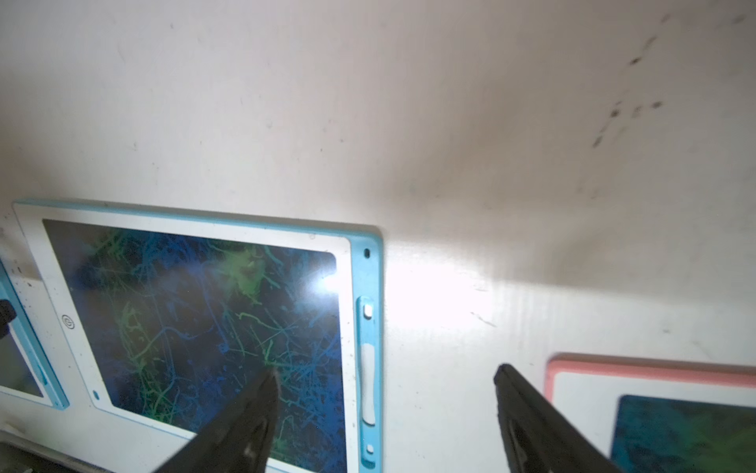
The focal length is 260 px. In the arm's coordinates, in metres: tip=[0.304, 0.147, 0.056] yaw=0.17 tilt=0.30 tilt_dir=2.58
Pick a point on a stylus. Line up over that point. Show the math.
Stylus: pixel (369, 381)
Where the gripper would land: (401, 312)
Gap right in the image ~ -0.018 m
Gap up in the image ~ -0.045 m
Image right, in the arm's axes = (cos(yaw), sin(yaw)) = (cos(0.17), sin(0.17)) = (0.986, 0.169)
Image up, in the arm's axes = (-sin(yaw), cos(yaw)) = (-0.169, 0.986)
Move = gap right * image right + gap up * image up = -0.018 * (0.986, 0.169) + (-0.045) * (-0.169, 0.986) = (-0.010, -0.047) m
New position = tip + move = (0.304, 0.147) + (-0.010, -0.047) = (0.294, 0.100) m
Length of the move = sqrt((-0.010)**2 + (-0.047)**2) = 0.048 m
Lined up to begin with (within 0.02 m)? 0.048 >= 0.02, so no
